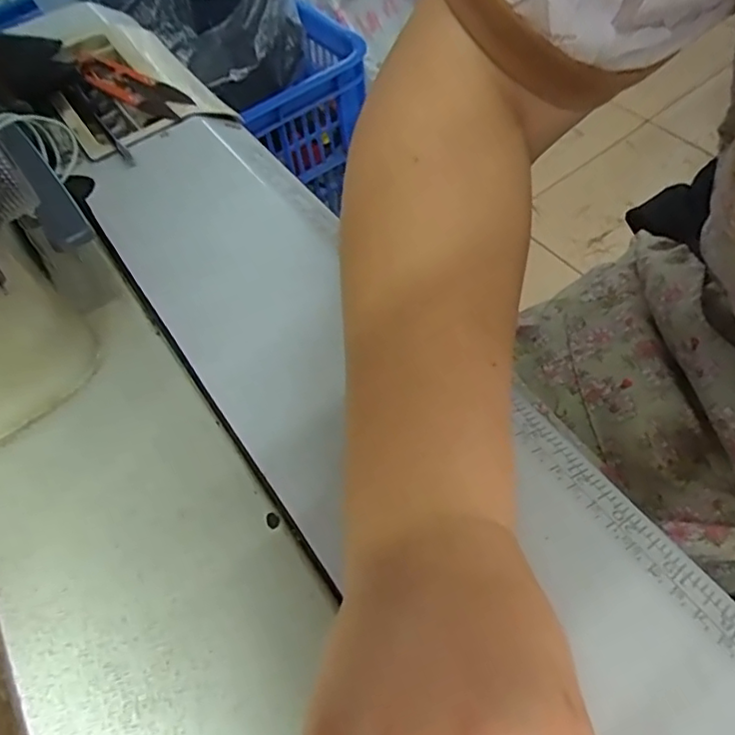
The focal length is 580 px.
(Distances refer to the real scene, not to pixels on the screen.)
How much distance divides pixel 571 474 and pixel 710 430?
0.604 ft

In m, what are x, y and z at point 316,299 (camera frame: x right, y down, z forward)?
(-0.026, -0.034, 0.291)

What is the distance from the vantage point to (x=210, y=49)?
28.40 inches

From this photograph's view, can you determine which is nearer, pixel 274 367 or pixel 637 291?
pixel 274 367

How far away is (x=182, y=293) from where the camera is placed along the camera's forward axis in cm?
30.7

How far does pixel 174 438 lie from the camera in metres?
0.258

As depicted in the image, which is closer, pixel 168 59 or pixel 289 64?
pixel 168 59

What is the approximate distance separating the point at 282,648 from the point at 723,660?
0.153m

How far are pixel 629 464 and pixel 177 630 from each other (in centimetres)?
30.0

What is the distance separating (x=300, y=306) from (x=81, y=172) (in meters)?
0.184

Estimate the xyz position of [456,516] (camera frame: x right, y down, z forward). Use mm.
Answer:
(28, 47, 182)

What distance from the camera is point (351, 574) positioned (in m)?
0.187

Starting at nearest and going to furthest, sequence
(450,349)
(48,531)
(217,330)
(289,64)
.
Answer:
(450,349) → (48,531) → (217,330) → (289,64)

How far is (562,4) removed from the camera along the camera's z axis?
210 millimetres

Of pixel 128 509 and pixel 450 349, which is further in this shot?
pixel 128 509

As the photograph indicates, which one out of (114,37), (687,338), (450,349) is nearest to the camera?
(450,349)

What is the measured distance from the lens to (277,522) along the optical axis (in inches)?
9.27

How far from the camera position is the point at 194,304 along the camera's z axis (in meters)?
0.304

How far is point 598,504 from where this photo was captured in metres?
0.238

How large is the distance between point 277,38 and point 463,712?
0.762 metres

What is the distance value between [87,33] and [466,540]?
46.5 cm

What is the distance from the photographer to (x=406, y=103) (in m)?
0.242

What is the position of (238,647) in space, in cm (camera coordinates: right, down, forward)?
(-4.7, 10.2, 21.1)
